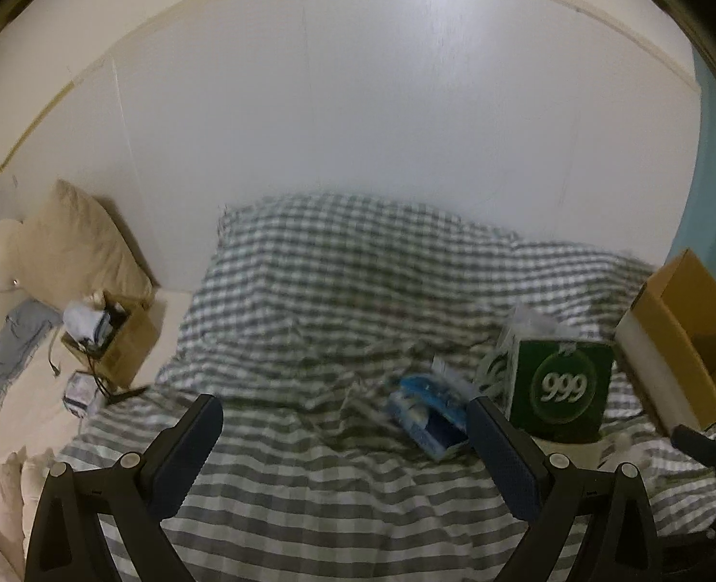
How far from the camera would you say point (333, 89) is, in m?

0.361 meters

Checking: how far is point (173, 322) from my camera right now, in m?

0.579 meters

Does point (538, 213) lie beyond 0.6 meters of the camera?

No

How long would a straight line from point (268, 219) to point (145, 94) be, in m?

0.425 meters

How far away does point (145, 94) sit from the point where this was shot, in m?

0.376 meters

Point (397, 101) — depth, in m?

0.358 meters

